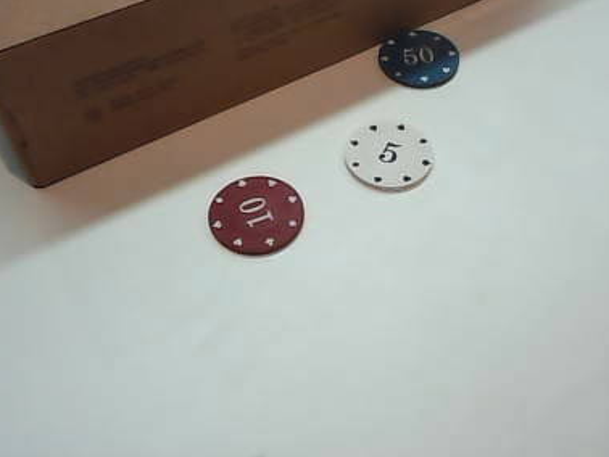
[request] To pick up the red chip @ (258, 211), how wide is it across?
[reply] 3.8 cm, roughly.
